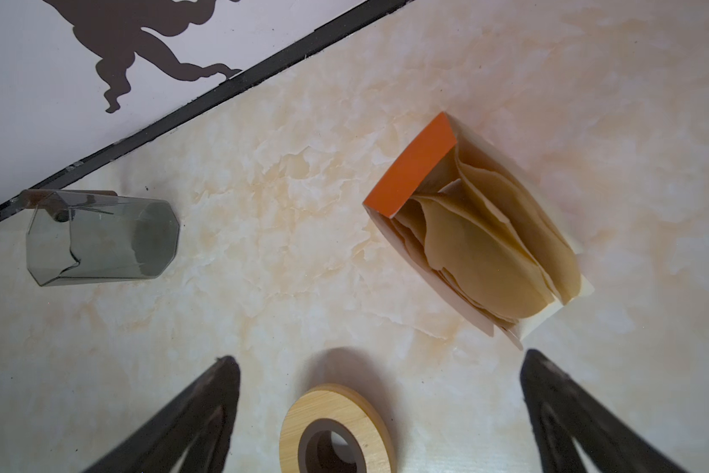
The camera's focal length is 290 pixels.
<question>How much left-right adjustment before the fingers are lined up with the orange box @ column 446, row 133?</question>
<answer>31 mm to the right</answer>
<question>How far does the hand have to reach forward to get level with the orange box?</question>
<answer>63 mm</answer>
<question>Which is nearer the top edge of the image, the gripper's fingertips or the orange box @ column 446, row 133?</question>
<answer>the orange box @ column 446, row 133</answer>
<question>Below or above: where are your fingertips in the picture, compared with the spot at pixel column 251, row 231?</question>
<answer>below</answer>
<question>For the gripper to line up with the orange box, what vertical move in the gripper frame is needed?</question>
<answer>57 mm up</answer>
